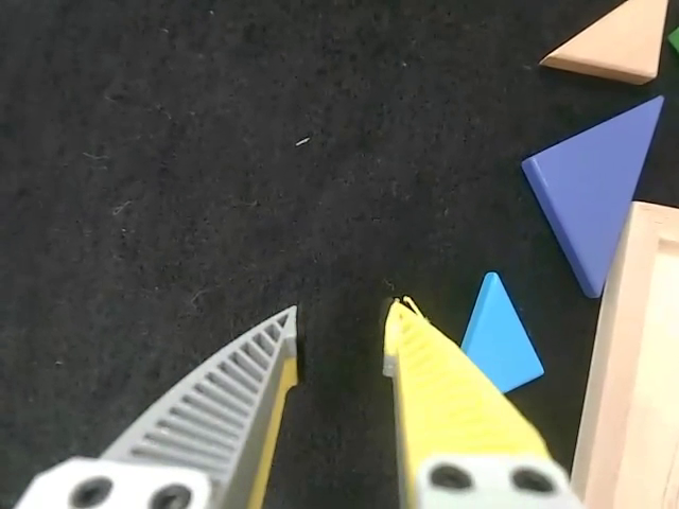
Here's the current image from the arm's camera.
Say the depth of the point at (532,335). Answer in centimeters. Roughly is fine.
Approximately 15 centimeters

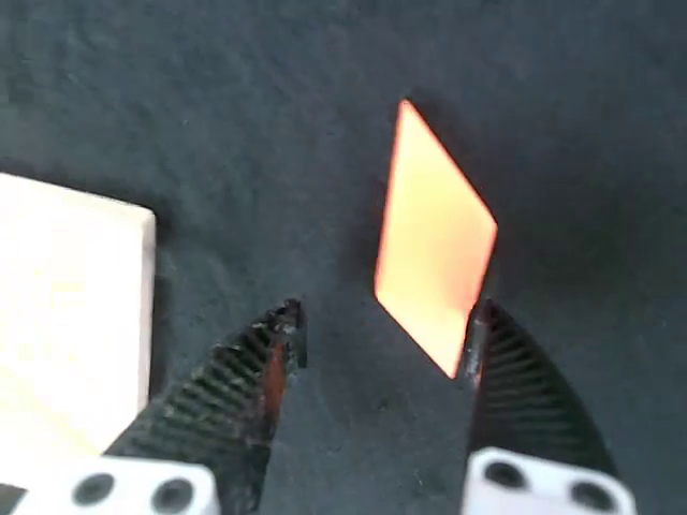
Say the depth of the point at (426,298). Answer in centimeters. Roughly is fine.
Approximately 13 centimeters

